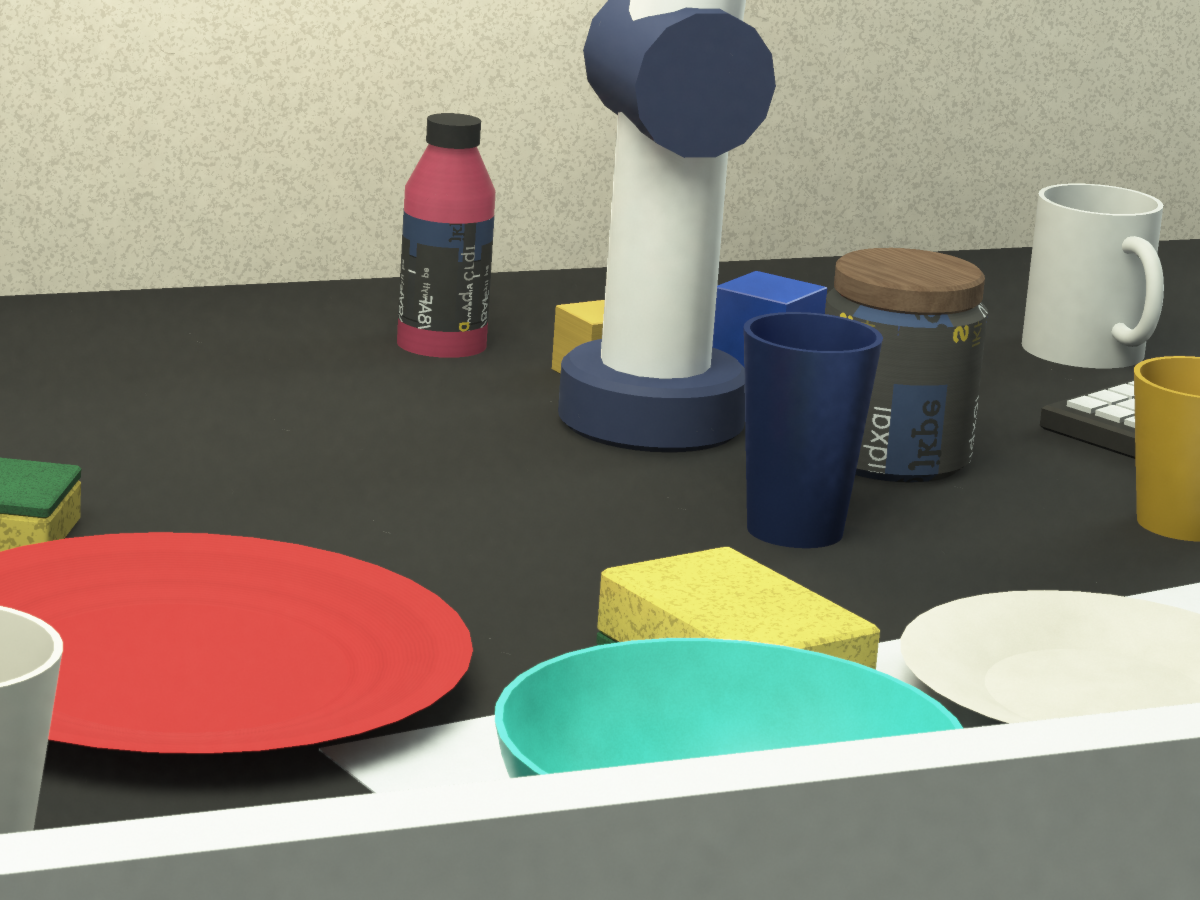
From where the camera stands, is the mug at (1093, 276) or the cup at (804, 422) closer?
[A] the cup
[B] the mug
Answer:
[A]
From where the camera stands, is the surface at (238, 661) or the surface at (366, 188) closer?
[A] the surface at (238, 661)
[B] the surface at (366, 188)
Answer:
[A]
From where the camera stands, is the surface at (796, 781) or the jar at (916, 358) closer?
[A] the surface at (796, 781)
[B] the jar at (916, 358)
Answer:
[A]
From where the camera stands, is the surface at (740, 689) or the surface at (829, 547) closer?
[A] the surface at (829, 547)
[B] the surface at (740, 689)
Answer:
[B]
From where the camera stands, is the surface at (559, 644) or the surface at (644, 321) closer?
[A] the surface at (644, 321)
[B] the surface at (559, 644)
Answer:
[B]
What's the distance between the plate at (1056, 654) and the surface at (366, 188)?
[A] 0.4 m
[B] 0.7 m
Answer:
[B]
